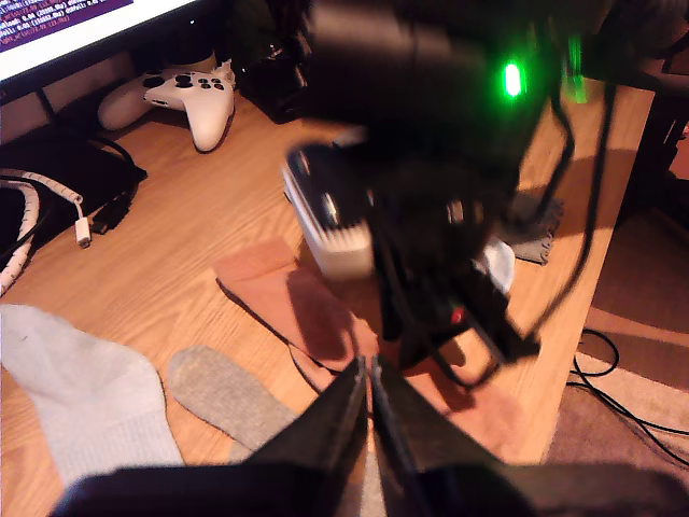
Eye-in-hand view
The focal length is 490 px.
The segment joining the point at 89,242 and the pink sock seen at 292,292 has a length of 8.2 inches.
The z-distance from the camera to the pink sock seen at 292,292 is 14.4 inches.
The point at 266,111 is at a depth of 23.4 inches.
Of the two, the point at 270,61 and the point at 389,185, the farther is the point at 270,61.
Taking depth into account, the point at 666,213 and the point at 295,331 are 62.5 inches apart.
